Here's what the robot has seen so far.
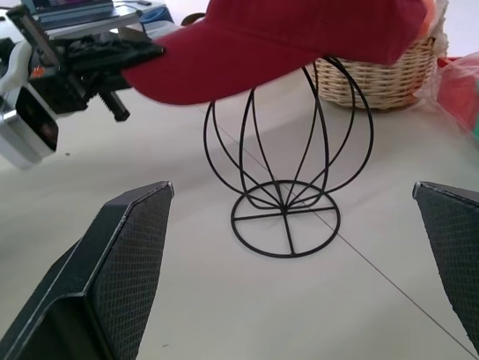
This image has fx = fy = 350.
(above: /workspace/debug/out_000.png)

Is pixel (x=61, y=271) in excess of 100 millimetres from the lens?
no
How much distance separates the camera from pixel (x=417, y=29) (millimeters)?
roughly 271 millimetres
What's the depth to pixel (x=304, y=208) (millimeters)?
roughly 424 millimetres
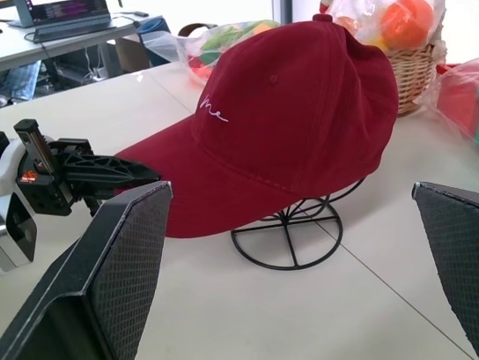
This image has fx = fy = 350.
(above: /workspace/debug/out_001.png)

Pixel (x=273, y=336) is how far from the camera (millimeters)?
roughly 301 millimetres
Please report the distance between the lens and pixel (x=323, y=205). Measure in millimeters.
roughly 426 millimetres
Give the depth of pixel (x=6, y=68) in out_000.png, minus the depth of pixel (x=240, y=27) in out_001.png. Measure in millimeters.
-435 millimetres
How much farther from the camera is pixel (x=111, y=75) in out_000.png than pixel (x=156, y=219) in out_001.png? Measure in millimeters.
186 millimetres
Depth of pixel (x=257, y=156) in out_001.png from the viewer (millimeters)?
roughly 277 millimetres
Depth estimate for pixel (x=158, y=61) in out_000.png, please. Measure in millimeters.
roughly 268 millimetres
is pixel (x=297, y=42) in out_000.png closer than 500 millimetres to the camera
yes
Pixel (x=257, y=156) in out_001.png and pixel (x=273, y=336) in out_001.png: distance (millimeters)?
roughly 155 millimetres
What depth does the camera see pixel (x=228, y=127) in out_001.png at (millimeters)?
roughly 282 millimetres
